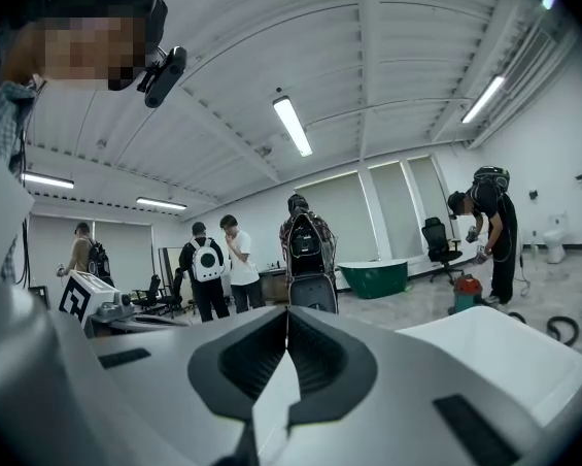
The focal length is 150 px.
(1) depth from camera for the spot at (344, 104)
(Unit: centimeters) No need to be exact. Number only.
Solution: 186
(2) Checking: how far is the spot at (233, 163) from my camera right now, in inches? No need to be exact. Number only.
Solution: 110
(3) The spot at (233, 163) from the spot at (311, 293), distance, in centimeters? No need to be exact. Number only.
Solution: 281
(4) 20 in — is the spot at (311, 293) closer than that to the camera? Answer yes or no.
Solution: no
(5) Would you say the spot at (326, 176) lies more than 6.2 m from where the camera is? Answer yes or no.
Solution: no
